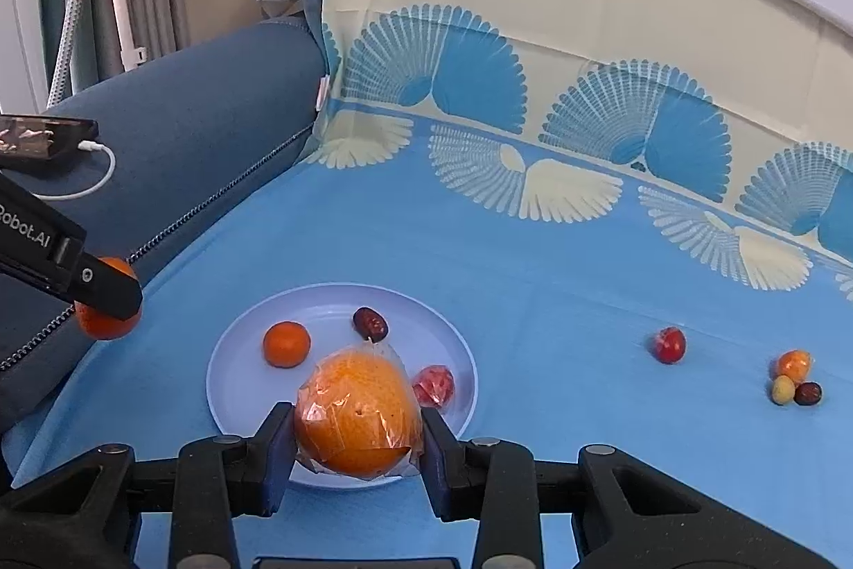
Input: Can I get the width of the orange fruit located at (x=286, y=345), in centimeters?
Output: 3.7cm
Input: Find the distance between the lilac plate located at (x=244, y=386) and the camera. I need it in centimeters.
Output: 37.9cm
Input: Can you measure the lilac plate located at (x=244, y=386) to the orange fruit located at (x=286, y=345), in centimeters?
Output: 4.5cm
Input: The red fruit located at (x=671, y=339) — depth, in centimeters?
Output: 39.1cm
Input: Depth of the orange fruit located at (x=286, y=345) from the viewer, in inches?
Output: 15.3in
